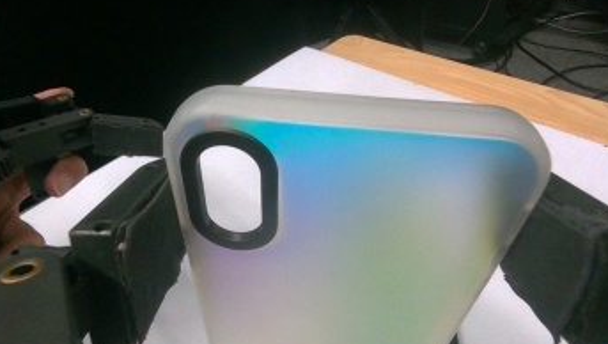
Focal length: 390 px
Question: What distance is there between pixel (x=80, y=34) and the frosted translucent phone case at (x=348, y=238)?
Answer: ~105 cm

Question: quick q: the frosted translucent phone case at (x=348, y=238) under 5.3 cm from the cam?
Answer: no

Question: Compared with pixel (x=61, y=36), is pixel (x=132, y=234) closer to the camera?
Answer: yes

Question: How far away from the viewer does pixel (x=389, y=188) sit?
Answer: ~7 cm

Question: At what distance from the camera does pixel (x=211, y=78) appear?
Answer: ~126 cm

Question: distance camera pixel (x=80, y=34)
Answer: ~90 cm

Question: How far is pixel (x=445, y=55) from where the picture was taken?
Answer: ~159 cm

Question: From this vantage point, how far off is pixel (x=116, y=48)?
Answer: ~98 cm

